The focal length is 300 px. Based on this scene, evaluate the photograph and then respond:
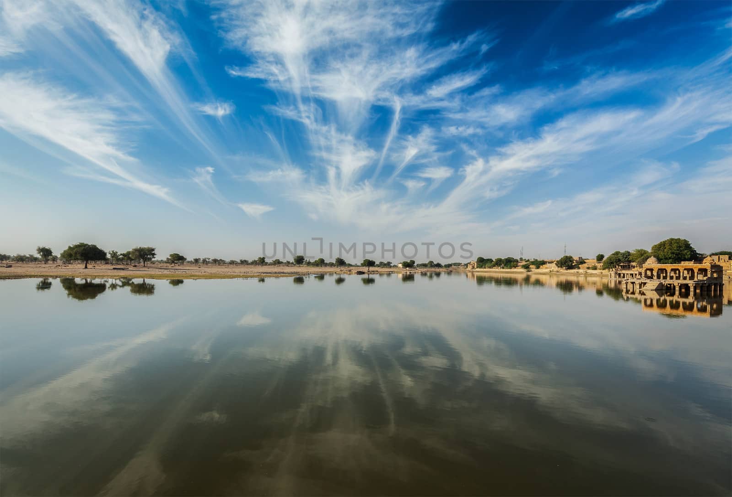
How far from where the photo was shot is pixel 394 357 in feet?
55.8

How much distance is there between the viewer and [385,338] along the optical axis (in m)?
21.5

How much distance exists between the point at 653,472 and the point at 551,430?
7.97ft

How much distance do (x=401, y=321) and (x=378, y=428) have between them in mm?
19031

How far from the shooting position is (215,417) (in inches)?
398

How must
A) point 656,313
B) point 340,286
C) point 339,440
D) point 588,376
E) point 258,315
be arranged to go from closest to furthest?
point 339,440, point 588,376, point 258,315, point 656,313, point 340,286

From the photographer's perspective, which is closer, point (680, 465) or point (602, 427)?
point (680, 465)

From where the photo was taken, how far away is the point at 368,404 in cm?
1113

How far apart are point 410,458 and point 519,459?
300 cm

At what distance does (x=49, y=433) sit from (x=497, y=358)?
63.4ft

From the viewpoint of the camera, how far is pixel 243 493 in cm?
675

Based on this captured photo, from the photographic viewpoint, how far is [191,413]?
1038cm

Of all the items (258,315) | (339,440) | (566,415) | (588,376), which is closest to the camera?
(339,440)

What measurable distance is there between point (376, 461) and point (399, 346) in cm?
1181

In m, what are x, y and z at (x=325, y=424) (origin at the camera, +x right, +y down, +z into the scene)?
(-1.33, 5.79, 9.68)

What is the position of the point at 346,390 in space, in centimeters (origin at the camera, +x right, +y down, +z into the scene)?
(-82, 598, 1239)

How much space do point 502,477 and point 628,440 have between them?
16.8 feet

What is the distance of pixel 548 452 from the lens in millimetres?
8398

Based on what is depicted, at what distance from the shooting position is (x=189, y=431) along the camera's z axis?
9.20m

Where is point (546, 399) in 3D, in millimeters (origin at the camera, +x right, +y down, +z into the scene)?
(7350, 6148, 12016)

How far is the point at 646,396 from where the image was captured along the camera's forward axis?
12.6 metres

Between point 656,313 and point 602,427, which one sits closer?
point 602,427

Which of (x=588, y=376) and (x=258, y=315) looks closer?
(x=588, y=376)
